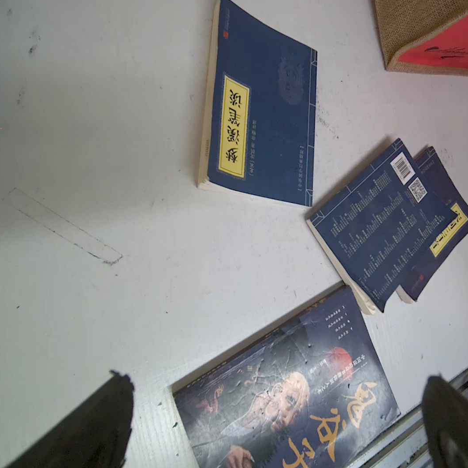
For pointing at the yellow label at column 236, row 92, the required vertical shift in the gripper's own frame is up.
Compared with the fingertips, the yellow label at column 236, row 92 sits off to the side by 42 mm to the left.
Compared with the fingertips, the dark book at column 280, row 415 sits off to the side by 2 mm to the right.
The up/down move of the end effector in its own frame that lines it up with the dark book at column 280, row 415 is 195 mm down.
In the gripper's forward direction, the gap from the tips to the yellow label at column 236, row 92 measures 264 mm.
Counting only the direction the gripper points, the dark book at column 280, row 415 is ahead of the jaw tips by 114 mm.
